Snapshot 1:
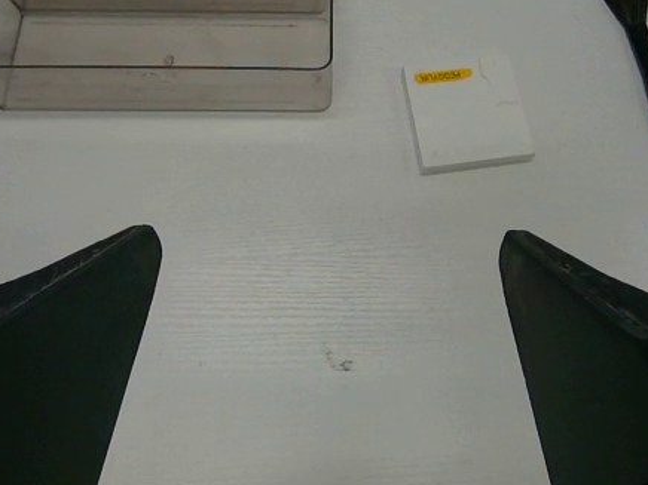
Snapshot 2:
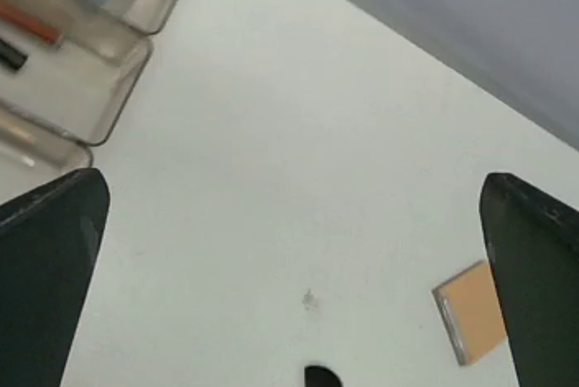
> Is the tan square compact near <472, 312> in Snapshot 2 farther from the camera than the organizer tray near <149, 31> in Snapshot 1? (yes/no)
Yes
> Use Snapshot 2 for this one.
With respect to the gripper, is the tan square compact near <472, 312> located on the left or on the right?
Right
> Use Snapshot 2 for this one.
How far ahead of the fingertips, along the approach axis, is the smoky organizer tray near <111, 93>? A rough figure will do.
0.20 metres
